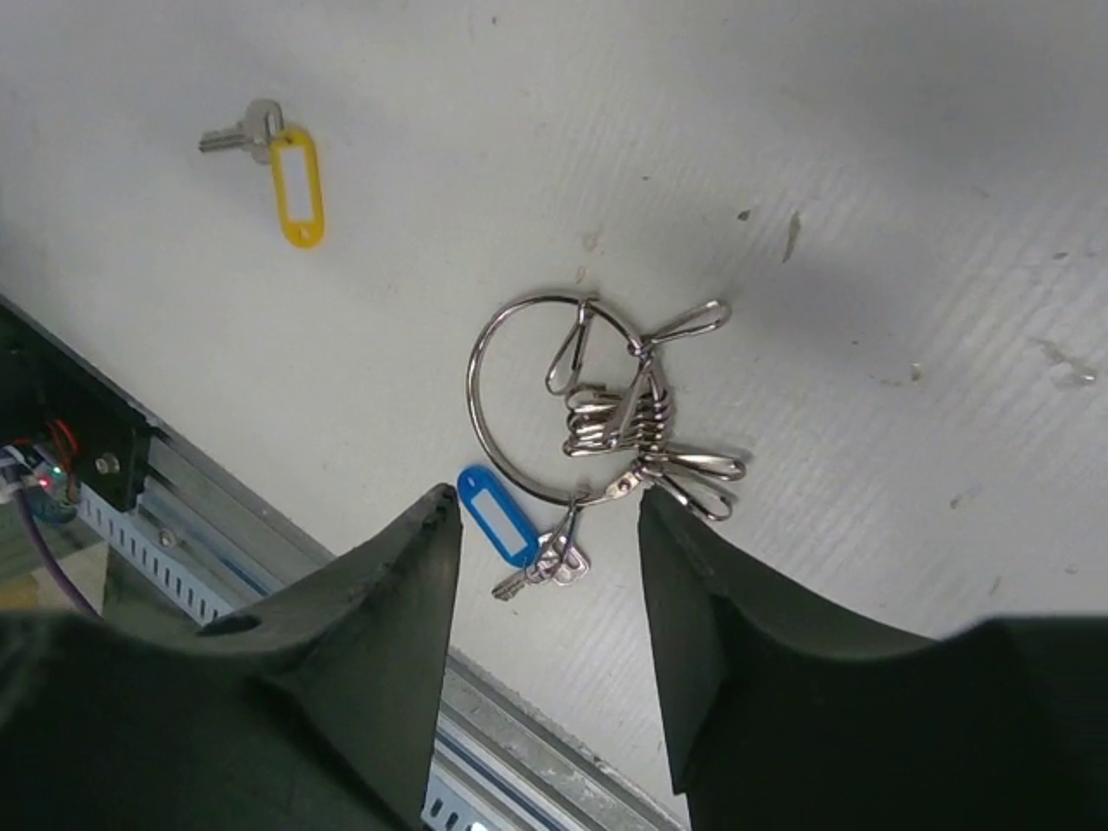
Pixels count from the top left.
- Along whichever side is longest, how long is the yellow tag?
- about 4.9 cm
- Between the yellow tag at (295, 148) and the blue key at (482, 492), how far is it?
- about 16.5 cm
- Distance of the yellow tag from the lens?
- about 28.1 cm
